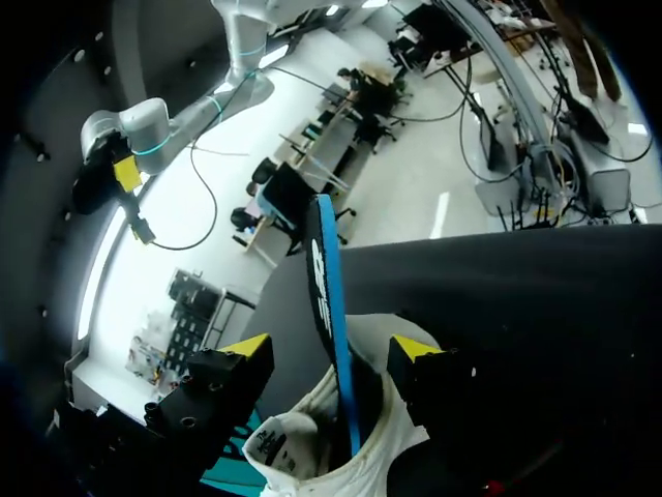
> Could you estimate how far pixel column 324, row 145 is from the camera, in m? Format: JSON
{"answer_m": 3.402}
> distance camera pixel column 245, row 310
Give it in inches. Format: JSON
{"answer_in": 111.5}
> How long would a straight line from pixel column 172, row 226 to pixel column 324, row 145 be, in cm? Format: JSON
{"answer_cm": 271.2}
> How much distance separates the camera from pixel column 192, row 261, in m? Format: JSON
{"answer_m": 2.492}
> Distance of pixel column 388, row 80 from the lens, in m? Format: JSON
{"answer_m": 2.841}
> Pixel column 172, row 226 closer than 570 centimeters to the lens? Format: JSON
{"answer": true}
